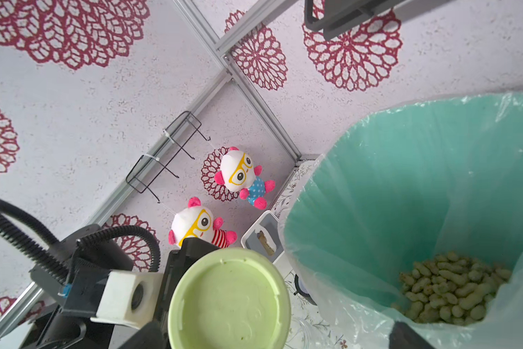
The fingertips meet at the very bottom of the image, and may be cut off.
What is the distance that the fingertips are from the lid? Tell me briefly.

Looks like 2.5 in.

